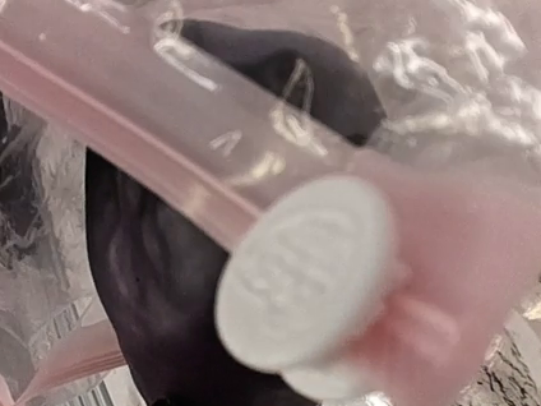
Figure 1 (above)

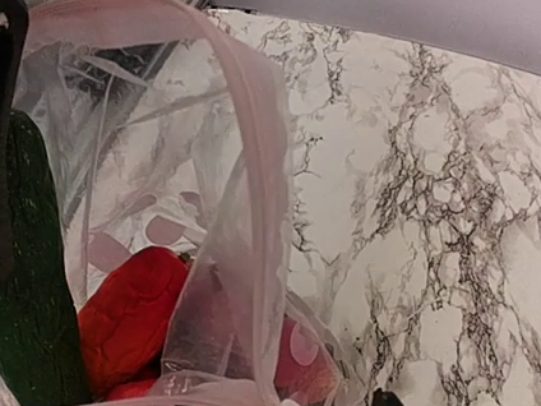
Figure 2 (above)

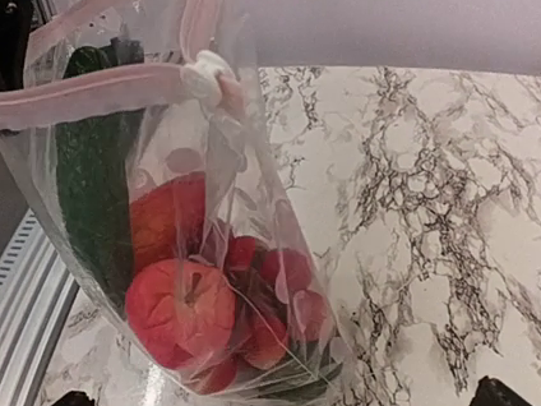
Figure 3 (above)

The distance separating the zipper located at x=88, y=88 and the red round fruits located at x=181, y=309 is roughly 5 inches.
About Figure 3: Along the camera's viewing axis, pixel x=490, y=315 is 15 inches out.
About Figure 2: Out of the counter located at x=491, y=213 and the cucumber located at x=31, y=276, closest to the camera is the cucumber.
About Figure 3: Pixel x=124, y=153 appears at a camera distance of 6 inches.
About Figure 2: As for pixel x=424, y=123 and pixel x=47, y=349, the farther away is pixel x=424, y=123.
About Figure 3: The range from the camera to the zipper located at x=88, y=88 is 5 inches.
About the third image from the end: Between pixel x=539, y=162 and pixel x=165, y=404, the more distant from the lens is pixel x=539, y=162.
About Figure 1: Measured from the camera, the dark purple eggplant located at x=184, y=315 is 3 inches away.
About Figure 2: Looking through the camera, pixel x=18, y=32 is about 4 inches away.
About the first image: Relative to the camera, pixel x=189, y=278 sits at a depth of 3 inches.
